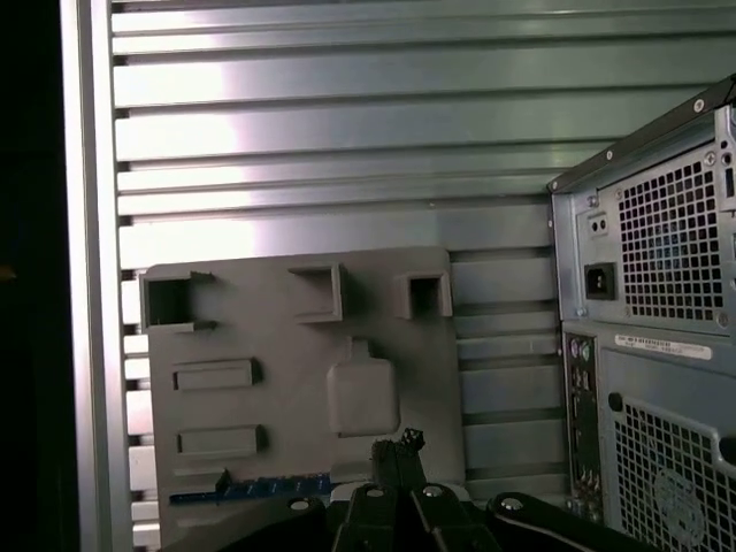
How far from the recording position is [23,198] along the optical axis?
1.115 meters

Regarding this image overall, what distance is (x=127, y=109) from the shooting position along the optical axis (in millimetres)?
333

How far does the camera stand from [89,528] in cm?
32.0

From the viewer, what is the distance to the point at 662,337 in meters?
0.215

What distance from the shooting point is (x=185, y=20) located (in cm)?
33.5

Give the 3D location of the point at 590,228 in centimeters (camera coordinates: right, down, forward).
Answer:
(15.1, -3.6, 30.5)

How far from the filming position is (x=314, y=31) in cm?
33.6

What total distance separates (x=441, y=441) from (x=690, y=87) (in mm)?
324

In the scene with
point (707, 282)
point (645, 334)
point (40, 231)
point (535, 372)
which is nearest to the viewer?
point (707, 282)

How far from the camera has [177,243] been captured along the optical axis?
329 mm

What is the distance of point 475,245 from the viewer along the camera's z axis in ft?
1.093

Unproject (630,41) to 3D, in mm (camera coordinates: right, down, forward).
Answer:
(200, -182, 341)

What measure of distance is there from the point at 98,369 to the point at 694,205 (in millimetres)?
378

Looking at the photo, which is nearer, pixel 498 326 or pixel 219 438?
pixel 219 438

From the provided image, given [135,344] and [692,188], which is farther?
[135,344]

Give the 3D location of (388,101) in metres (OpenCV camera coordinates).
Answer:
(0.016, -0.133, 0.336)

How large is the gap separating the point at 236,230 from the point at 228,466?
167 mm

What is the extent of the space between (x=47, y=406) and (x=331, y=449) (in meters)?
1.104

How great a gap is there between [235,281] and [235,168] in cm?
8.3

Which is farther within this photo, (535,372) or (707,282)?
(535,372)

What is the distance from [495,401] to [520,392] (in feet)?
0.065

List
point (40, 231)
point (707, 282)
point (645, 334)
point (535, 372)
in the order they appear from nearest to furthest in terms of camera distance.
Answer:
point (707, 282) → point (645, 334) → point (535, 372) → point (40, 231)

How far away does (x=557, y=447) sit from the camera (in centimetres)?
33.0
